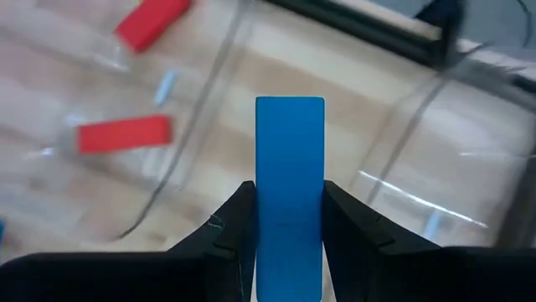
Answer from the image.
Gripper vs the blue block near (290,168) in the camera picture: move up or move down to point straight at it?
Answer: up
